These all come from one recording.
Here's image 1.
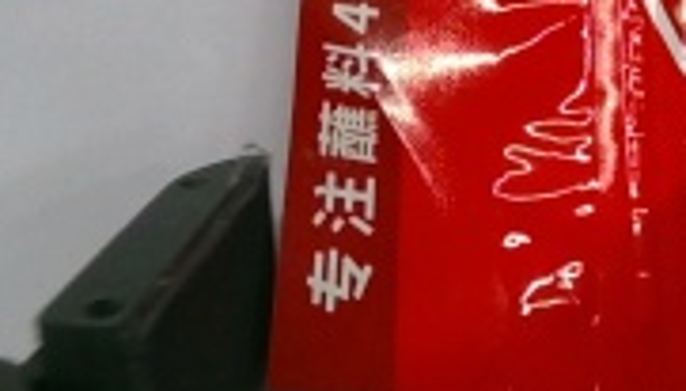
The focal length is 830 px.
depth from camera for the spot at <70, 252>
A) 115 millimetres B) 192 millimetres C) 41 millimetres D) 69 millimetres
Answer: A) 115 millimetres
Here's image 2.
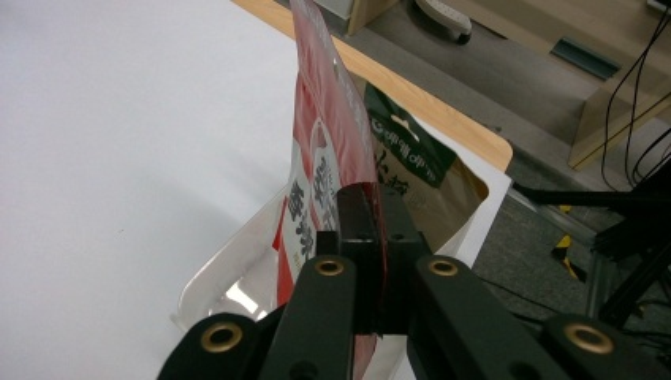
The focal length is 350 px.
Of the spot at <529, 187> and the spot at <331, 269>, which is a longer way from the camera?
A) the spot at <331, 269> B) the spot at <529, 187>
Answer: B) the spot at <529, 187>
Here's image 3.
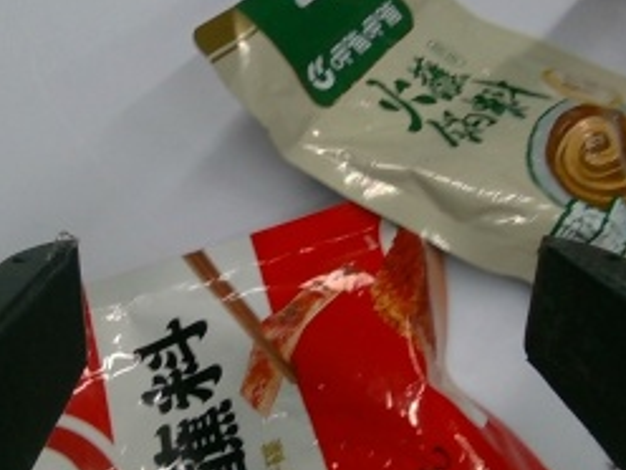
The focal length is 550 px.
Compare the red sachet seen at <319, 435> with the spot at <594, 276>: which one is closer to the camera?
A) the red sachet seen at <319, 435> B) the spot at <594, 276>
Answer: B) the spot at <594, 276>
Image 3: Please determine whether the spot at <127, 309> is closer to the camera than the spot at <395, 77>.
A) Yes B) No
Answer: A) Yes
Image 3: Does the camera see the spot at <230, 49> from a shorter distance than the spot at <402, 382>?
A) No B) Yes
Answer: A) No
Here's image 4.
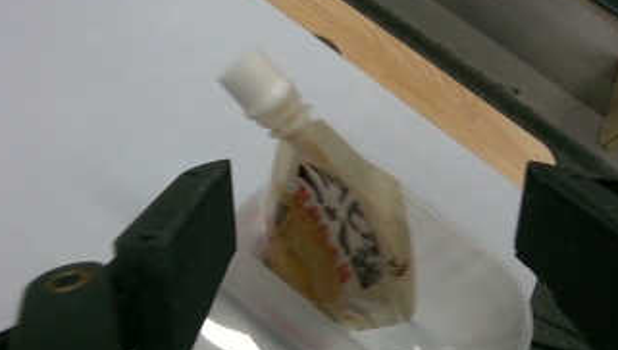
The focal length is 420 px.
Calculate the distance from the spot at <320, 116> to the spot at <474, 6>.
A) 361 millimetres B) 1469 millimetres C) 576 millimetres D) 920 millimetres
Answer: B) 1469 millimetres
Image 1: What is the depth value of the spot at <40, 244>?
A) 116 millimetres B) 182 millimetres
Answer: A) 116 millimetres
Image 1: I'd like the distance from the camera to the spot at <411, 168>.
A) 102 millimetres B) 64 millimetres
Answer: A) 102 millimetres
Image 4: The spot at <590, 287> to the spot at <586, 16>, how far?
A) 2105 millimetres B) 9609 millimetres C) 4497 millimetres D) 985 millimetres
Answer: A) 2105 millimetres
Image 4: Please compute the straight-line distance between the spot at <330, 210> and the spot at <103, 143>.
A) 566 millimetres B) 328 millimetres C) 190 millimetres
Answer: C) 190 millimetres
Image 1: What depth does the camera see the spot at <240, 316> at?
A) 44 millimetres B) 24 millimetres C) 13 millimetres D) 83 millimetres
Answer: D) 83 millimetres
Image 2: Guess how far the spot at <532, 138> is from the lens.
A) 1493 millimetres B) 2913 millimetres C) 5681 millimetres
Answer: A) 1493 millimetres
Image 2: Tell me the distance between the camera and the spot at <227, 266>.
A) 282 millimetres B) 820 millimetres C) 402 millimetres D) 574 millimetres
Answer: A) 282 millimetres
